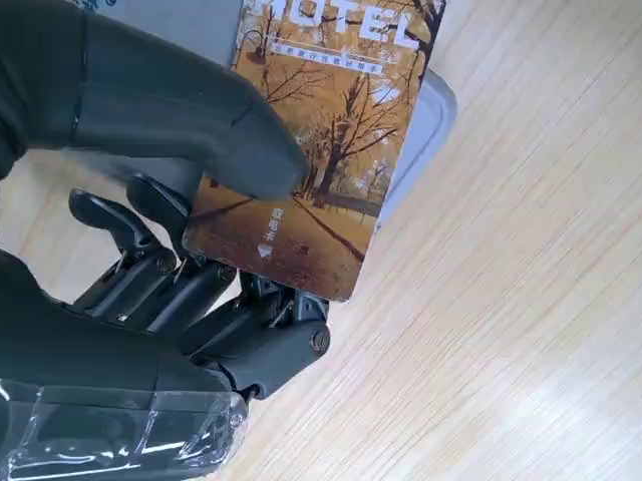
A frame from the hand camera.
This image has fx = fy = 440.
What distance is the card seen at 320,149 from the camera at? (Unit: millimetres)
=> roughly 125 millimetres
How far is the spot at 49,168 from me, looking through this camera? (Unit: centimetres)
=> roughly 15.1 centimetres
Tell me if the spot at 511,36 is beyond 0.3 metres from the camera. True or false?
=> false
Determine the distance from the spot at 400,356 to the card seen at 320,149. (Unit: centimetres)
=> roughly 14.0 centimetres
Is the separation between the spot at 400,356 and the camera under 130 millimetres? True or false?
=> false
